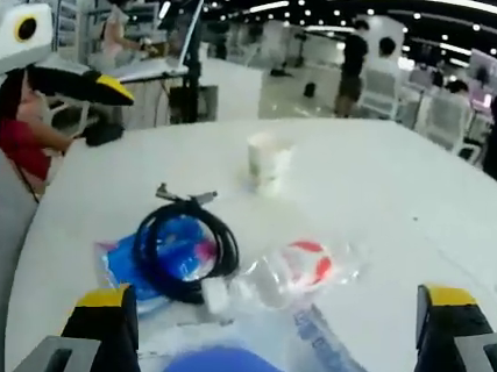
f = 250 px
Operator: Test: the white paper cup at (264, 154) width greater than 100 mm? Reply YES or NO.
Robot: NO
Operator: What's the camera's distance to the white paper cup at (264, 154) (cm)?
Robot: Somewhere near 33.6 cm.
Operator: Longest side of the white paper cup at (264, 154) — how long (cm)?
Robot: It measures roughly 9.5 cm.
